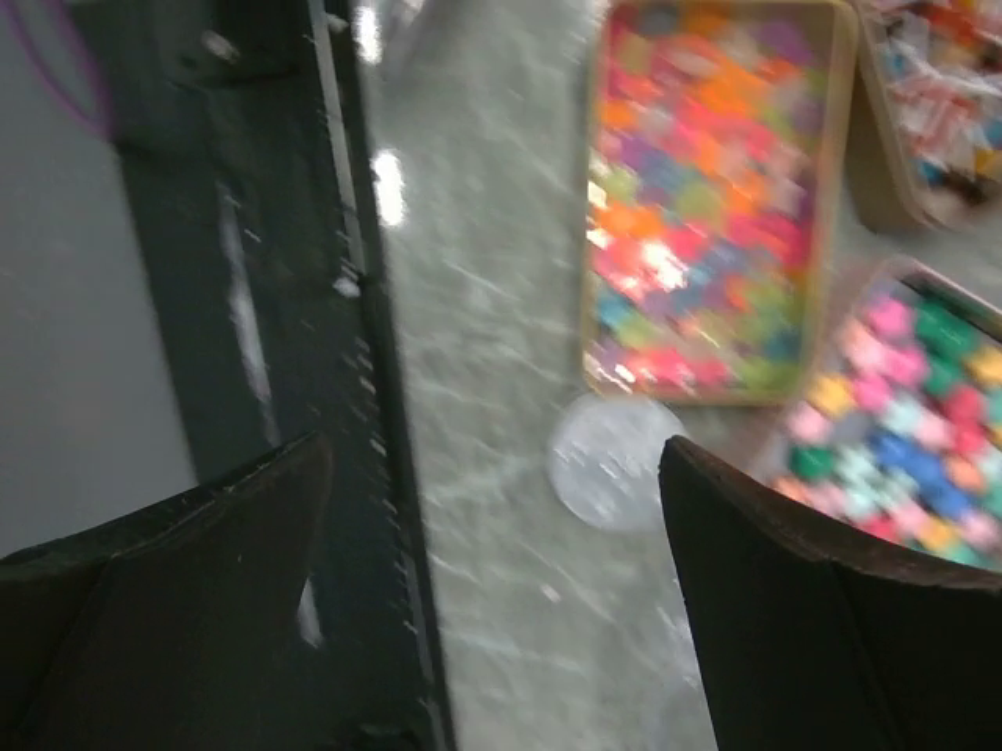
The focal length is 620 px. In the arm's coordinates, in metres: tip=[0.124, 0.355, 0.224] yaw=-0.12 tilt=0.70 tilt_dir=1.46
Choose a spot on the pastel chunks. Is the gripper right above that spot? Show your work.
Pastel chunks: pixel (910, 423)
Where the gripper would land: (511, 341)
Offset right in the picture ≈ 0.228 m
Offset up in the picture ≈ -0.045 m
Picture right, in the arm's axes = (cos(yaw), sin(yaw)) = (cos(-0.12), sin(-0.12)) = (0.993, -0.120)
Picture up, in the arm's axes = (-sin(yaw), cos(yaw)) = (0.120, 0.993)
Move = offset right × picture right + offset up × picture up = 0.228 × (0.993, -0.120) + (-0.045) × (0.120, 0.993) = (0.221, -0.072) m
New position = tip + move = (0.124, 0.355) + (0.221, -0.072) = (0.345, 0.283) m
Distance to move = √(0.221² + (-0.072)²) = 0.232 m
Lined up (within 0.02 m)? 0.232 ≥ 0.02, so no
